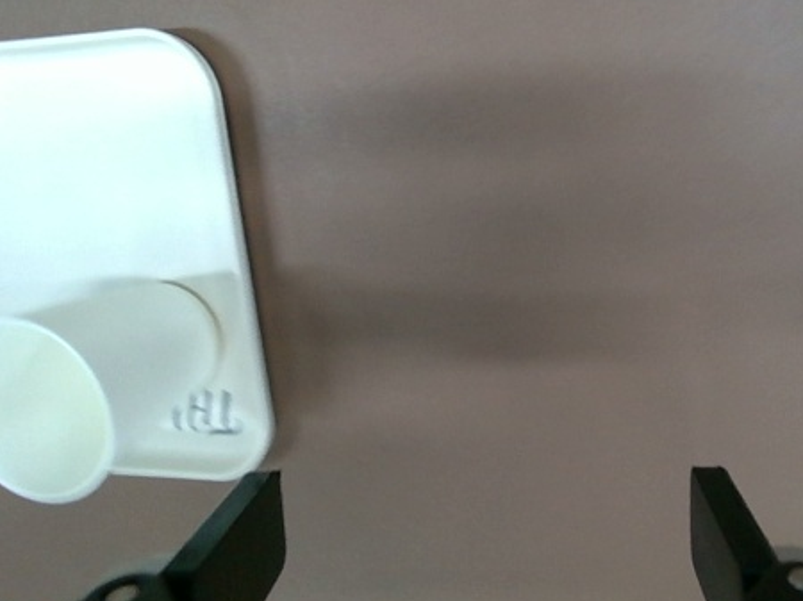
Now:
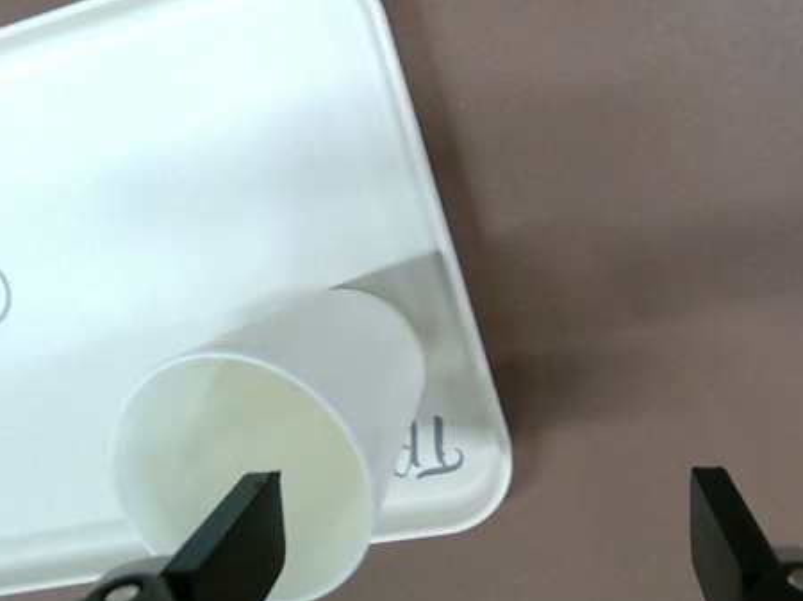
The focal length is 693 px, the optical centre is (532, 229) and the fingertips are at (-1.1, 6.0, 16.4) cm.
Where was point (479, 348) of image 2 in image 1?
[259, 349]
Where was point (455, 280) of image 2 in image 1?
[247, 297]
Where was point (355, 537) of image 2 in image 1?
[92, 466]
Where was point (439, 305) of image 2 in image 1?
[235, 311]
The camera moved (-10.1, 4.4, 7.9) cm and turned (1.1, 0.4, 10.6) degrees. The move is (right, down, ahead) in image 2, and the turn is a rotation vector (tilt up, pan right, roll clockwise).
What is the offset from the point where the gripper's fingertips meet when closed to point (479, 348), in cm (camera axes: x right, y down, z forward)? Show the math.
Match in image 1: (259, 349)
Lens distortion: small
With the camera's turn undone = (259, 349) rotated by (-1.1, -0.4, -10.6) degrees = (280, 412)
Shift in x = 280 − 479 = -199 px
Pixels from centre = 280 − 532 = -252 px
Depth = (focal length × move right − pixels from centre × move ahead) / shift = (693 × (-10.1) − (-252) × 7.9) / (-199) = (-6999.3 − (-1990.8)) / (-199) = -5008.5 / (-199) = 25.2 cm
Right of the camera = (x − centre x) × depth / focal length = (479 − 532) × 25.2 / 693 = -1.9 cm
Down from the camera = (y − centre y) × depth / focal length = (348 − 229) × 25.2 / 693 = 4.3 cm
From the fingertips = (right, down, depth) − fingertips = (-1.9, 4.3, 25.2) − (-1.1, 6.0, 16.4) = (-0.8, -1.7, 8.8) cm
Would the fingertips close on that exact spot? no
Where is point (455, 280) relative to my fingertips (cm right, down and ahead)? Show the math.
Match in image 1: (247, 297)
Lens distortion: small
With the camera's turn undone = (247, 297) rotated by (-1.1, -0.4, -10.6) degrees = (259, 363)
Shift in x = 259 − 455 = -196 px
Pixels from centre = 259 − 532 = -273 px
Depth = (focal length × move right − pixels from centre × move ahead) / shift = (693 × (-10.1) − (-273) × 7.9) / (-196) = (-6999.3 − (-2156.7)) / (-196) = -4842.6 / (-196) = 24.7 cm
Right of the camera = (x − centre x) × depth / focal length = (455 − 532) × 24.7 / 693 = -2.7 cm
Down from the camera = (y − centre y) × depth / focal length = (280 − 229) × 24.7 / 693 = 1.8 cm
From the fingertips = (right, down, depth) − fingertips = (-2.7, 1.8, 24.7) − (-1.1, 6.0, 16.4) = (-1.6, -4.2, 8.3) cm
Would the fingertips close on that exact spot? no
